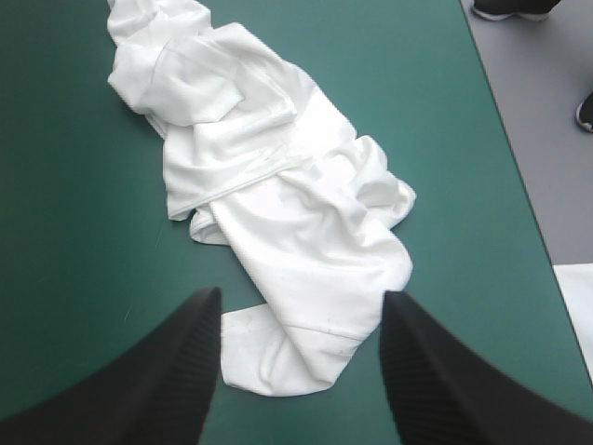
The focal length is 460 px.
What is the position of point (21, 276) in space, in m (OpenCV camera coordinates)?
(-0.244, 0.047, 0.415)

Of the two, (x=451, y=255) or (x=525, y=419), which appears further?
(x=451, y=255)

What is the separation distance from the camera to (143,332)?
0.401 metres

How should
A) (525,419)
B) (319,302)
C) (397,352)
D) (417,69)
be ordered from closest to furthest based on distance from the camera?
(525,419), (397,352), (319,302), (417,69)

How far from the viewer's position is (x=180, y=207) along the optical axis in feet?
1.402

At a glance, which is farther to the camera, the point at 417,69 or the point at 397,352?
the point at 417,69

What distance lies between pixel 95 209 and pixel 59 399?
40.5 centimetres

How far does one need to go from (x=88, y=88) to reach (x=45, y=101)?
4.6 cm

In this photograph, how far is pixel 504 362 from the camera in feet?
1.343

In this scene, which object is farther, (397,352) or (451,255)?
(451,255)

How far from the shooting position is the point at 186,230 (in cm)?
43.7

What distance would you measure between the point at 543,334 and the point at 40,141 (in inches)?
20.43

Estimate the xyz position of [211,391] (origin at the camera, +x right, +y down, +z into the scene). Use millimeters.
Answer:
(-20, 41, 114)

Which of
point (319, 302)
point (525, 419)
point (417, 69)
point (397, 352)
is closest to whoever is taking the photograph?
point (525, 419)

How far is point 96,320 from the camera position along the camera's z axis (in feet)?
1.333

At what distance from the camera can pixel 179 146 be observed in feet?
1.413

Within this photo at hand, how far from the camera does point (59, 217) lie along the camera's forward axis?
43.8 centimetres

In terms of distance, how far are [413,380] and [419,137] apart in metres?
0.427

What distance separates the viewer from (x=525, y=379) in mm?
406

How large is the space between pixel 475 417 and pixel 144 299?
0.382 metres

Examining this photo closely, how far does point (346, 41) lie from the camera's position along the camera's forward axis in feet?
1.758

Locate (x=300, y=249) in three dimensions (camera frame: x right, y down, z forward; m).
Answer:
(0.003, 0.024, 0.397)
